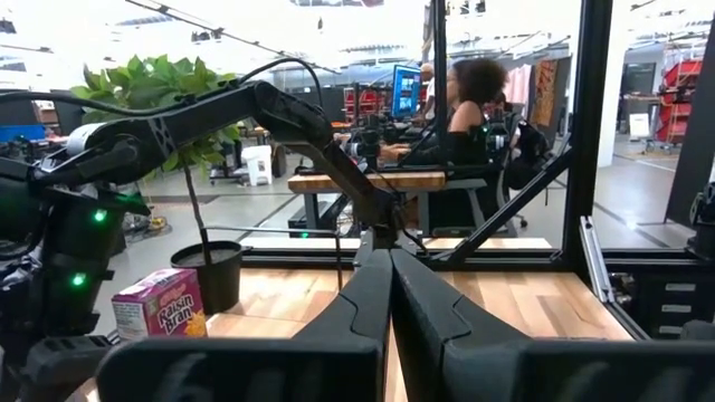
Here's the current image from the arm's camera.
How much farther than the spot at (431, 168) is the spot at (658, 122) from the camera in cm?
292.0
distance from camera to the spot at (238, 107) in cm?
44.2
Is the spot at (423, 281) more than 5.6 centimeters from where the picture was taken?
yes
What distance separates the spot at (380, 220) from the camera in cm?
70.0
Tell me how far it is between the spot at (658, 122) and the spot at (238, 107). Use cm.
609.1
What distance separates the spot at (108, 241) from the camera in cm?
33.9
